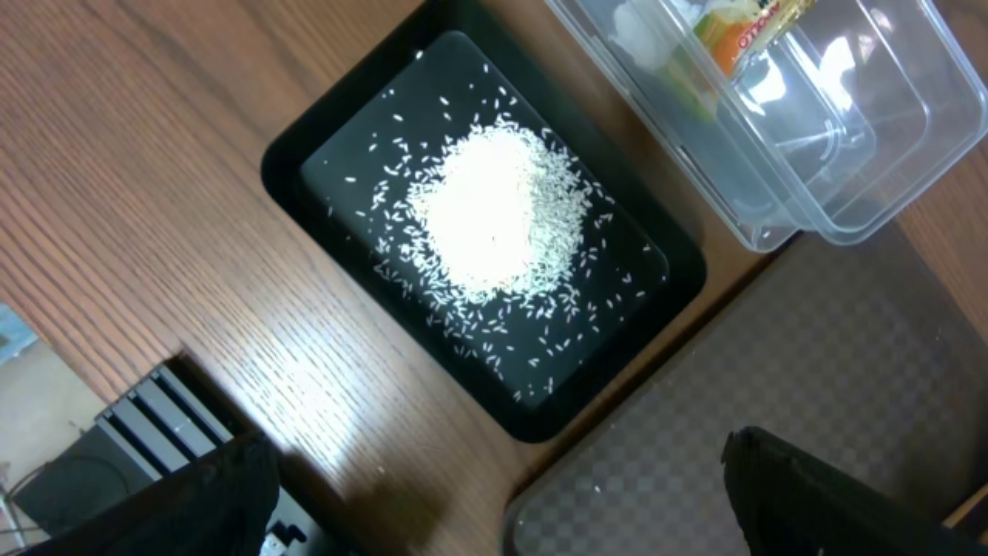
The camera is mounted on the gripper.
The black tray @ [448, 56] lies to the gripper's left.
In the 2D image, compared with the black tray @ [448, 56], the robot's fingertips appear lower.
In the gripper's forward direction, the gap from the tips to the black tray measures 32.6 cm.
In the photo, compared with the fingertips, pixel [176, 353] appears higher.
